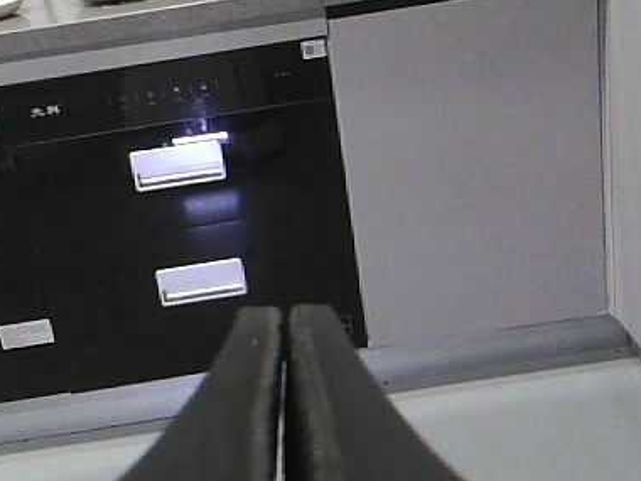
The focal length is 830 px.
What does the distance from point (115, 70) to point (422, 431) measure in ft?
2.817

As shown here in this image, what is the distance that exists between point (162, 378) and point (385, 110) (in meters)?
0.698

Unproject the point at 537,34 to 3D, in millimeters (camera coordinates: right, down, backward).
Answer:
(372, -354, -1429)

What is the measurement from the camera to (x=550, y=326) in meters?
1.704

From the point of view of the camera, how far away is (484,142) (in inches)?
59.56

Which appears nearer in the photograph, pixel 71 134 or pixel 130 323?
pixel 71 134

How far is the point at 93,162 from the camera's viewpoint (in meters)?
1.479

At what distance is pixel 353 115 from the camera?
4.836 feet

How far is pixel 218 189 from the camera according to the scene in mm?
1521

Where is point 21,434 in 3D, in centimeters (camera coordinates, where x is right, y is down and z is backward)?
(-60.6, 39.1, -172.4)

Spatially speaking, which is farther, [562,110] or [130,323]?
[130,323]

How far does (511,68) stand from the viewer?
4.771ft

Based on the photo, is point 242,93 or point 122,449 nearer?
point 242,93

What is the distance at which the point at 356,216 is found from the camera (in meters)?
1.562

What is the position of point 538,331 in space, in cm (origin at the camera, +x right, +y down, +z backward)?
(43.1, 17.8, -170.8)

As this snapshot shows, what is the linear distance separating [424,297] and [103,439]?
2.297 ft

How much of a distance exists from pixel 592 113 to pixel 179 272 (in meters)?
0.809

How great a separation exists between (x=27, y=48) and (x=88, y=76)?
0.109 meters

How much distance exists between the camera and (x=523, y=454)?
1.506 meters

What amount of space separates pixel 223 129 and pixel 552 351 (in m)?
0.804

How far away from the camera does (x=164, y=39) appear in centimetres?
139.1
